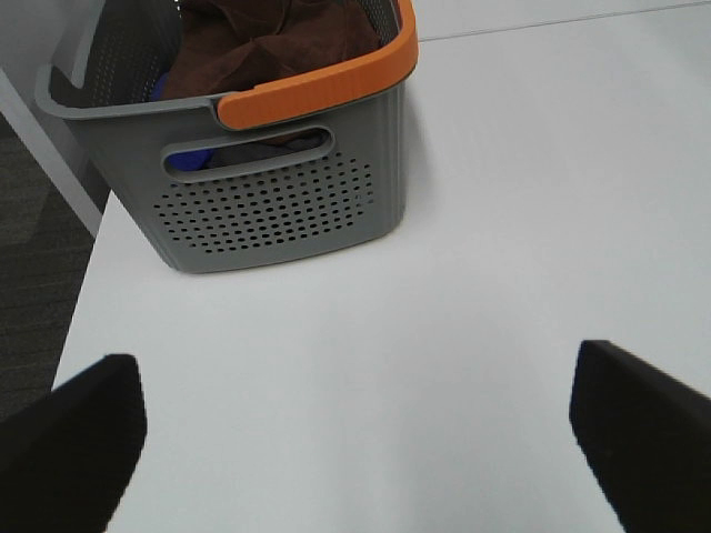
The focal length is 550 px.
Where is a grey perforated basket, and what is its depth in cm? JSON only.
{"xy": [329, 197], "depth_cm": 43.7}
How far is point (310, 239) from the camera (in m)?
0.472
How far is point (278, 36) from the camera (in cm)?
58.1
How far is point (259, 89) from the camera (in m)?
0.340
